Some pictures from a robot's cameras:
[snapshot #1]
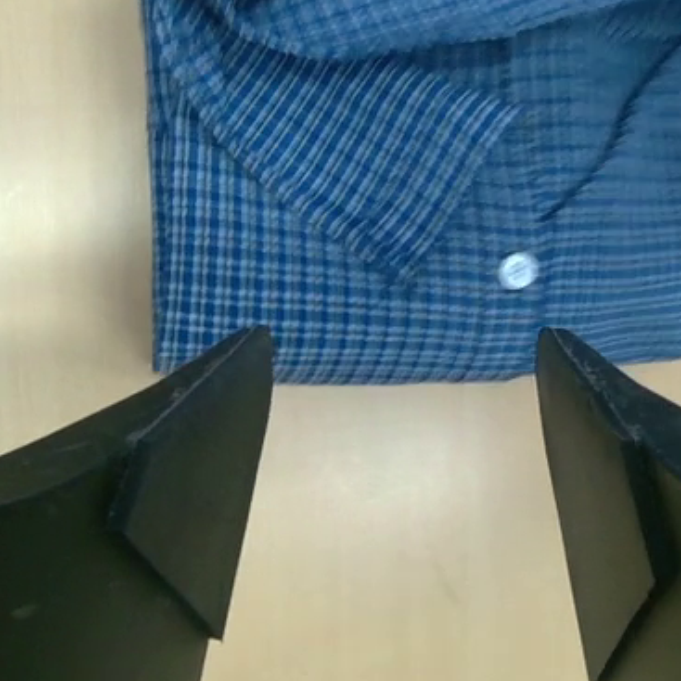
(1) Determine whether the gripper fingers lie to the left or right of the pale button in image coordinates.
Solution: left
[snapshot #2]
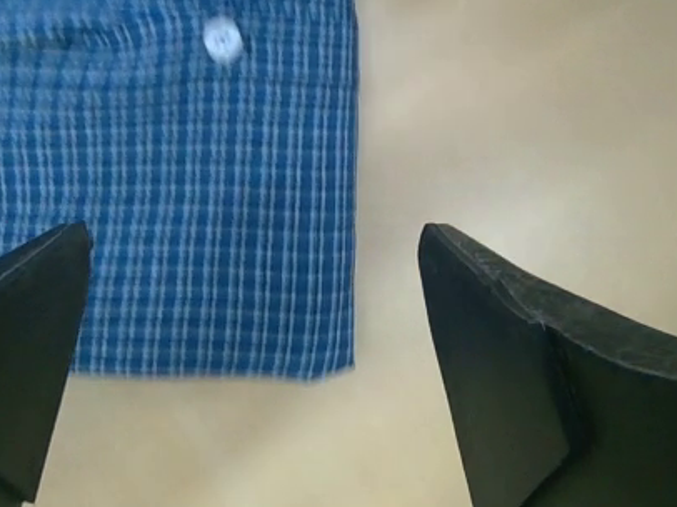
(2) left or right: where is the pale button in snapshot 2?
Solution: left
